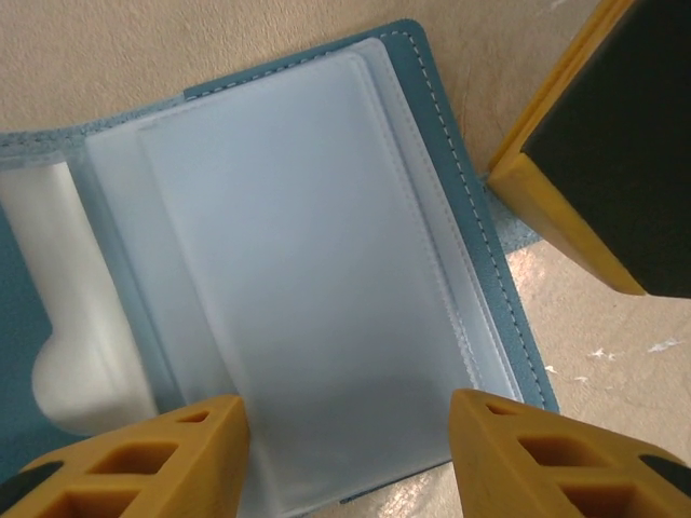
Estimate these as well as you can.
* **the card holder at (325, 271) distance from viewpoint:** 9.8 cm.
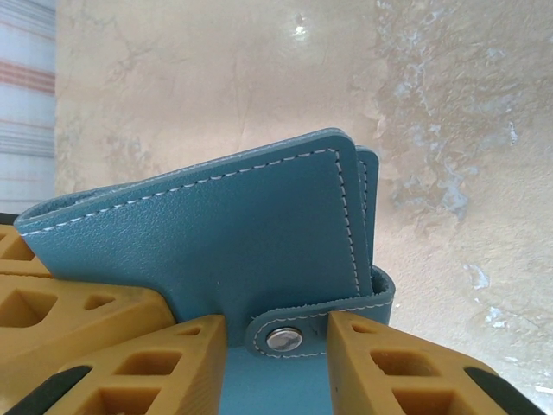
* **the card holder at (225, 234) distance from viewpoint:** 7.4 cm.
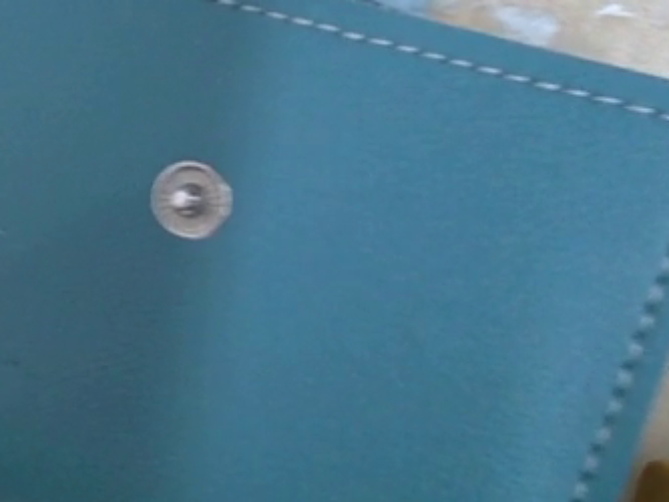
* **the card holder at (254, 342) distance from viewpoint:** 8.7 cm.
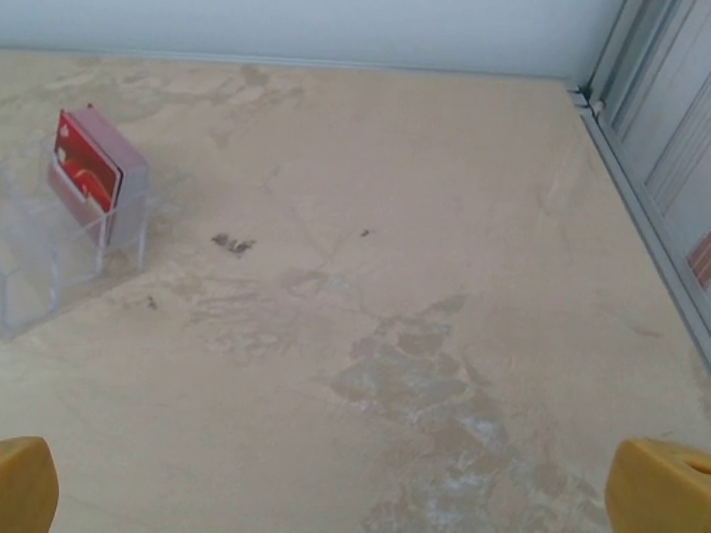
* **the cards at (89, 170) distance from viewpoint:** 34.5 cm.
